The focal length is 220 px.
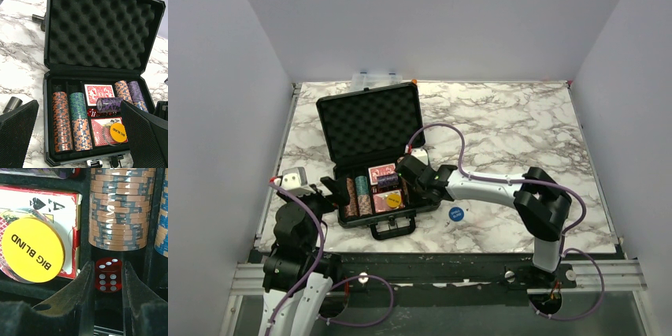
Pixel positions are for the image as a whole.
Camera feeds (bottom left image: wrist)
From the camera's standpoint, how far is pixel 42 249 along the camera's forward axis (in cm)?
15.5

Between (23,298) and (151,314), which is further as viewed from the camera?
(23,298)

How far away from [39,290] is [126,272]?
7.9 cm

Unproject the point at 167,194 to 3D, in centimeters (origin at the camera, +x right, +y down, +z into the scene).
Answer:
(4.7, -3.2, 11.4)

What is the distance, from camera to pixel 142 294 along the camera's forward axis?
0.09 metres

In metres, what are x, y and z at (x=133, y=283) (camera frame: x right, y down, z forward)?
(0.023, 0.015, 0.100)

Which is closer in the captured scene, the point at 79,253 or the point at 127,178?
the point at 127,178

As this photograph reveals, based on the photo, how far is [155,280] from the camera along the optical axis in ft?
0.52

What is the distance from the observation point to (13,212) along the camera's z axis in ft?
0.54

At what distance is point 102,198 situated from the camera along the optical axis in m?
0.12

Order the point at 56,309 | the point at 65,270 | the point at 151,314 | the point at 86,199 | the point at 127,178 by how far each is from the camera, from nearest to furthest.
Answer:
the point at 151,314, the point at 56,309, the point at 127,178, the point at 86,199, the point at 65,270

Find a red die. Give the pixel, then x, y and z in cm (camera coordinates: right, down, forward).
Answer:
[108, 275], at (1.6, 1.6, 14.2)

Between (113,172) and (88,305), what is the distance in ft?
0.23

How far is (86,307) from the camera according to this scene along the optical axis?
9.6 centimetres

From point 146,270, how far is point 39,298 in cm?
8.4

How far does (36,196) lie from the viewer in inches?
6.17

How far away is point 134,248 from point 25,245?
0.253 feet

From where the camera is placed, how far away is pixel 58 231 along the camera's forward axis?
160 millimetres
